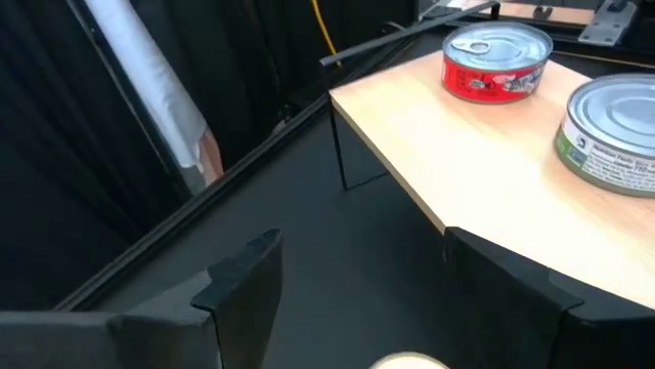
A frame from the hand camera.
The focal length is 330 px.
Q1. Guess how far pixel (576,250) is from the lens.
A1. 18 centimeters

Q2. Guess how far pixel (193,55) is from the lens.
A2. 123 centimeters

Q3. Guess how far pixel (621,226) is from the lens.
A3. 19 centimeters

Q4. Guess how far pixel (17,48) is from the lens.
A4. 87 centimeters

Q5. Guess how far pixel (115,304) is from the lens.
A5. 38 centimeters

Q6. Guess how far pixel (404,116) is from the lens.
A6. 29 centimeters

